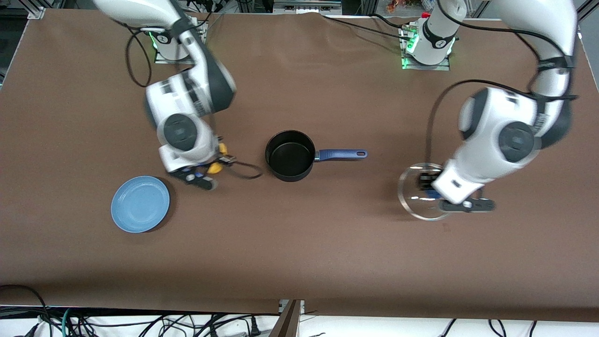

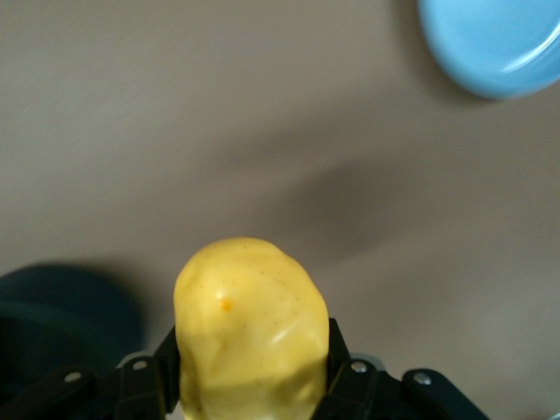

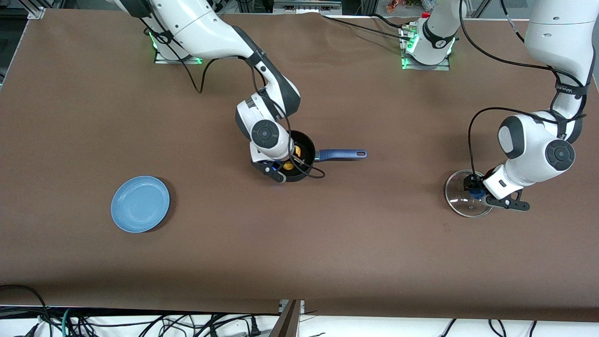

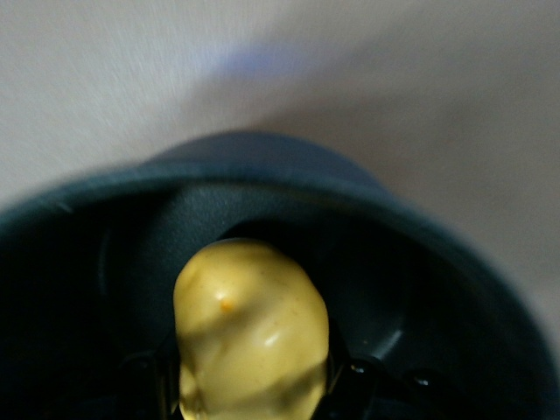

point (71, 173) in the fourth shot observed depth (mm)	147
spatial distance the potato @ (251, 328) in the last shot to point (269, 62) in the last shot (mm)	96
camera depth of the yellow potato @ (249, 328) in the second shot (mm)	113
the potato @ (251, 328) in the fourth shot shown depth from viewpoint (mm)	102
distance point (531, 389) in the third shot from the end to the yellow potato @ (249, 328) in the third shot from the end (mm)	532
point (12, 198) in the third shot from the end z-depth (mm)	286
